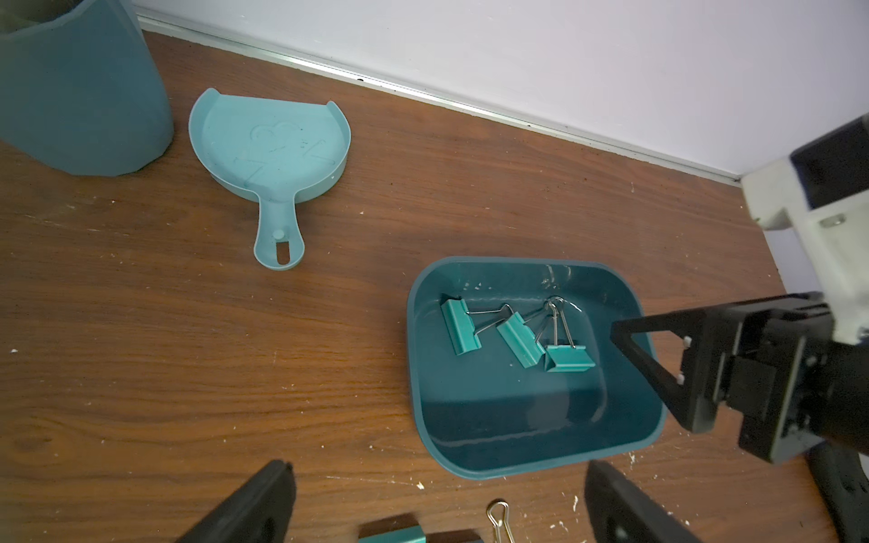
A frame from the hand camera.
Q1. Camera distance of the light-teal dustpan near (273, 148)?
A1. roughly 31.4 cm

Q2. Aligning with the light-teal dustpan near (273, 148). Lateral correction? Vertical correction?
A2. 16.7 cm left; 6.8 cm up

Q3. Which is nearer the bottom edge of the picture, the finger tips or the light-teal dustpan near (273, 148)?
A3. the finger tips

